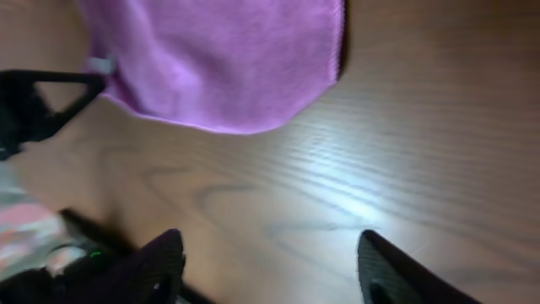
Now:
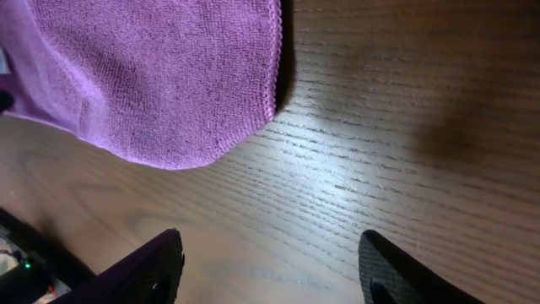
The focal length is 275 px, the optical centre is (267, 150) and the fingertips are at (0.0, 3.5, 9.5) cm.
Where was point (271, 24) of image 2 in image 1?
[336, 13]
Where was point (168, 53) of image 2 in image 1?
[253, 44]
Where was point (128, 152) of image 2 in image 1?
[216, 122]
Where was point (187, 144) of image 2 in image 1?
[267, 109]
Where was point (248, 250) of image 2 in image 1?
[305, 204]
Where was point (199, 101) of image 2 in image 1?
[277, 75]
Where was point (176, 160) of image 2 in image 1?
[257, 122]
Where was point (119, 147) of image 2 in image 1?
[208, 119]
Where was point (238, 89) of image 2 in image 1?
[310, 61]
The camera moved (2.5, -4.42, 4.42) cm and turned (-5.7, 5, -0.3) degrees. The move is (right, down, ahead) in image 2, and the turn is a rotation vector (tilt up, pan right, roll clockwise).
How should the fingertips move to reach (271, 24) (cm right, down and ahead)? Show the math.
In image 1: (336, 13)
Lens distortion: small
With the camera's turn undone = (336, 13) rotated by (5.7, -5, 0.3) degrees = (315, -20)
Parallax in x = 315 - 271 = 44 px
Pixels from centre = 315 - 267 = 48 px
Depth = (focal length * move right - pixels from centre * move ahead) / parallax = (275 * 2.5 - 48 * 4.42) / 44 = (687.5 - 212.16) / 44 = 475.34 / 44 = 10.8 cm
Right of the camera = (x - centre x) * depth / focal length = (271 - 267) * 10.8 / 275 = 0.2 cm
Down from the camera = (y - centre y) * depth / focal length = (24 - 150) * 10.8 / 275 = -4.9 cm
Offset = (right, down, depth) - fingertips = (0.2, -4.9, 10.8) - (0.0, 3.5, 9.5) = (0.2, -8.4, 1.3) cm
If I closed now, would that point be between the fingertips? no
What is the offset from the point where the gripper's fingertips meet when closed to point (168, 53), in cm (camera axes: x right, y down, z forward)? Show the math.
In image 1: (253, 44)
Lens distortion: small
With the camera's turn undone = (253, 44) rotated by (5.7, -5, 0.3) degrees = (228, 10)
Parallax in x = 228 - 168 = 60 px
Pixels from centre = 228 - 267 = -39 px
Depth = (focal length * move right - pixels from centre * move ahead) / parallax = (275 * 2.5 - (-39) * 4.42) / 60 = (687.5 - (-172.38)) / 60 = 859.88 / 60 = 14.3 cm
Right of the camera = (x - centre x) * depth / focal length = (168 - 267) * 14.3 / 275 = -5.1 cm
Down from the camera = (y - centre y) * depth / focal length = (53 - 150) * 14.3 / 275 = -5.0 cm
Offset = (right, down, depth) - fingertips = (-5.1, -5.0, 14.3) - (0.0, 3.5, 9.5) = (-5.1, -8.5, 4.8) cm
If I closed now, would that point be between the fingertips? no
